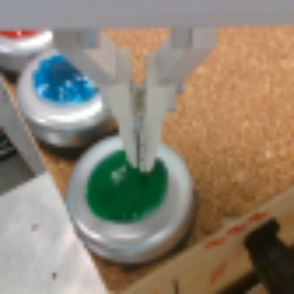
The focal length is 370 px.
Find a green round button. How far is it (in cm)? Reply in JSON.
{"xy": [131, 190], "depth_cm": 18.2}
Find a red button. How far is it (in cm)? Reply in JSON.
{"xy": [22, 40], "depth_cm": 25.4}
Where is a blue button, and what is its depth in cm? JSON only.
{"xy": [61, 85], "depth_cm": 22.0}
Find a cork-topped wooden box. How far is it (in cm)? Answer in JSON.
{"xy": [229, 106], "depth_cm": 25.5}
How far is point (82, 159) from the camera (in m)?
0.205
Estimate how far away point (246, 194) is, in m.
0.220
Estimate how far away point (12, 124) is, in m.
1.311
